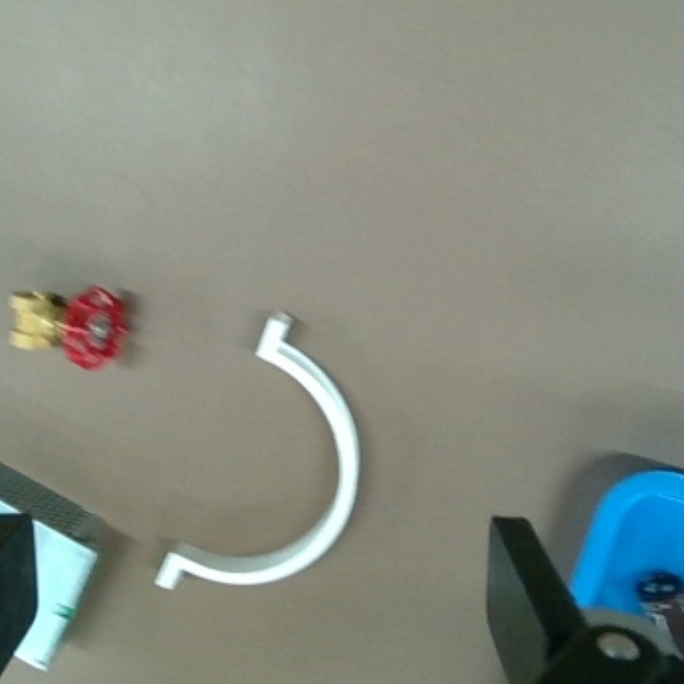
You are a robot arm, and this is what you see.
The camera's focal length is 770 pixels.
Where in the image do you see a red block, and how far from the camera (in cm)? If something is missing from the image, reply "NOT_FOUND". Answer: NOT_FOUND
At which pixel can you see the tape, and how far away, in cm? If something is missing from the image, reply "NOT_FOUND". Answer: NOT_FOUND
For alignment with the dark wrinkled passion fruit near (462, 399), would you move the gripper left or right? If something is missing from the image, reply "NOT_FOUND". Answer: NOT_FOUND
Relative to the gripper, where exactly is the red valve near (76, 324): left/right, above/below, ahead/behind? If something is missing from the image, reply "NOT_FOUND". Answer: 13.2 cm left, 0.1 cm up, 30.4 cm forward
